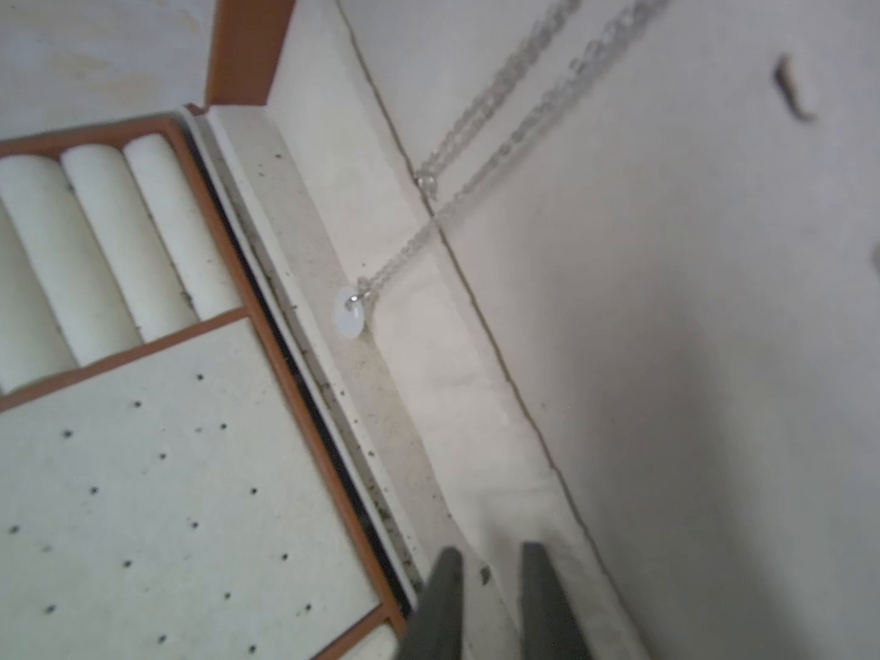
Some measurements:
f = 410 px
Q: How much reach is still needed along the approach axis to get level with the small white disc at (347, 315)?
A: Approx. 5.4 centimetres.
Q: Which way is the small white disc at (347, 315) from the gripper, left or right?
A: Left.
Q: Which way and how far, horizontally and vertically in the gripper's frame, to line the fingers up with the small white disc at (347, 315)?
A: 4.6 centimetres left, 3.1 centimetres up.
